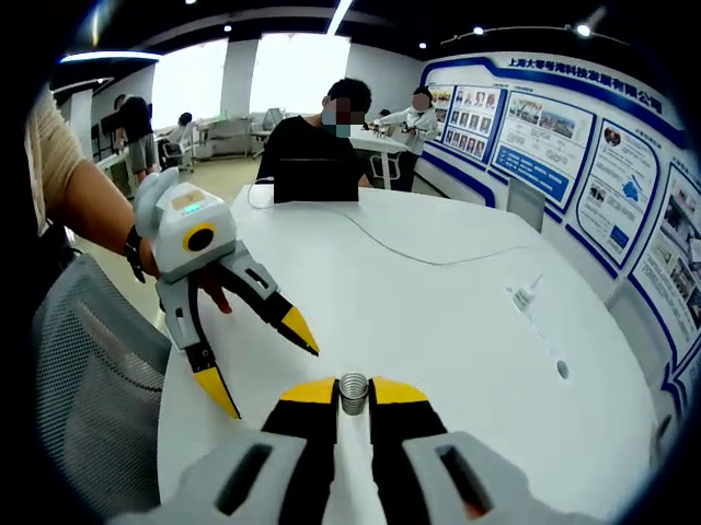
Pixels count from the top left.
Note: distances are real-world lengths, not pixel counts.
Question: I want to know how far pixel (434, 312) is from pixel (321, 303). A rough figure will do. Tell me briefly.
Answer: Around 17 centimetres.

Question: Depth reading at pixel (455, 92)? A rough figure will do. Answer in a sentence.
Answer: Pixel (455, 92) sits about 255 centimetres away.

Question: I want to know how far pixel (209, 150) is from the camera. A rough figure will do. Tell me briefly.
Answer: 340 centimetres or so.

